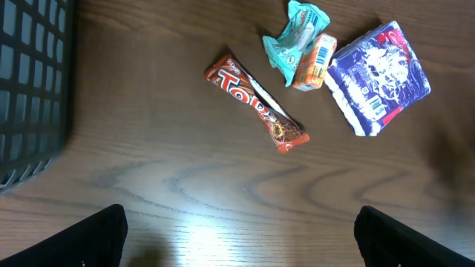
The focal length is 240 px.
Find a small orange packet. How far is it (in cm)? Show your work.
Position in the image: (314, 63)
Edge pixels: (302, 57), (327, 67)
Span in pixels = sqrt((327 - 302)**2 + (67 - 57)**2) = 27 px
Physical span ~ 3.8 cm
Depth = focal length * physical span / span in pixels = 240 * 3.8 / 27 = 33.8 cm
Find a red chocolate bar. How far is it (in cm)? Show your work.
Position in the image: (226, 74)
Edge pixels: (216, 64), (295, 145)
Span in pixels = sqrt((295 - 216)**2 + (145 - 64)**2) = 113 px
Physical span ~ 16.7 cm
Depth = focal length * physical span / span in pixels = 240 * 16.7 / 113 = 35.5 cm
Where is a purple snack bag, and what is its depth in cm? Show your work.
Position in the image: (376, 81)
Edge pixels: (354, 41), (397, 114)
Span in pixels = sqrt((397 - 354)**2 + (114 - 41)**2) = 85 px
Physical span ~ 12.2 cm
Depth = focal length * physical span / span in pixels = 240 * 12.2 / 85 = 34.4 cm
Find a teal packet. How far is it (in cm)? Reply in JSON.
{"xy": [286, 48], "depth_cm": 33.0}
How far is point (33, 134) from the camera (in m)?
0.25
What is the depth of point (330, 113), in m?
0.39
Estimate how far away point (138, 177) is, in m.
0.35
